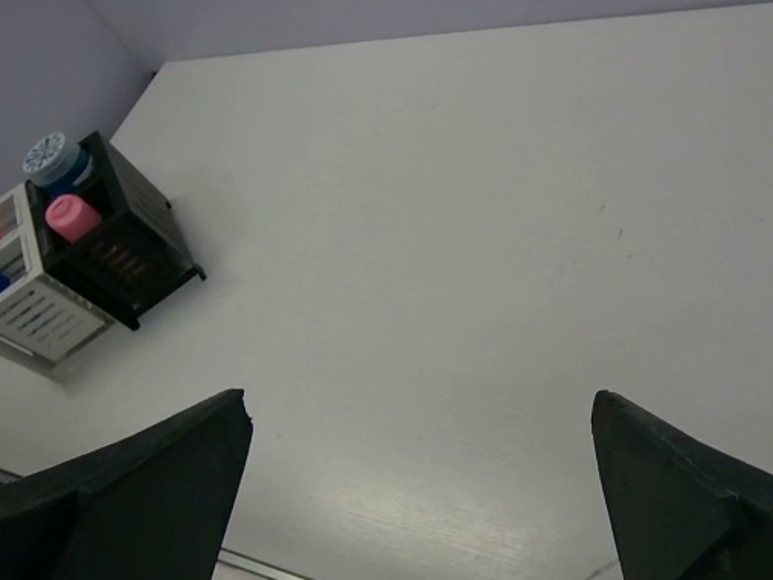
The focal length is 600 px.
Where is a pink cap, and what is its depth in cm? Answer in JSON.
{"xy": [70, 217], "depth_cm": 60.9}
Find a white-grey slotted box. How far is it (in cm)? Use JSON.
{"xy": [37, 324], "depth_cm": 65.2}
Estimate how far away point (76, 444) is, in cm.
65.5
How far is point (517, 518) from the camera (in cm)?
46.9
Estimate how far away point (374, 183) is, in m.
0.708
